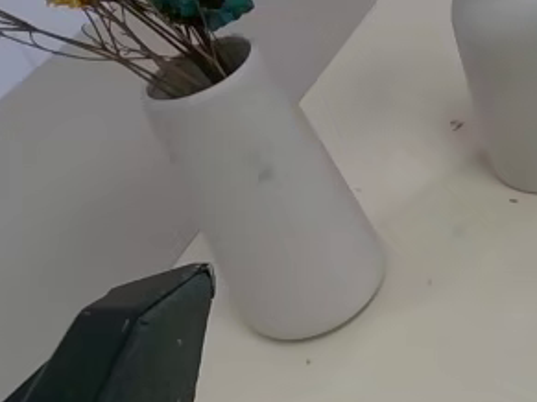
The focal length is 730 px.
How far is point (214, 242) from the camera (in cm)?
32.6
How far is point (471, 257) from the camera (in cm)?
36.9
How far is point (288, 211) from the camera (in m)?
0.317
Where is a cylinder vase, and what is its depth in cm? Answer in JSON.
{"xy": [270, 220], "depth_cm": 31.4}
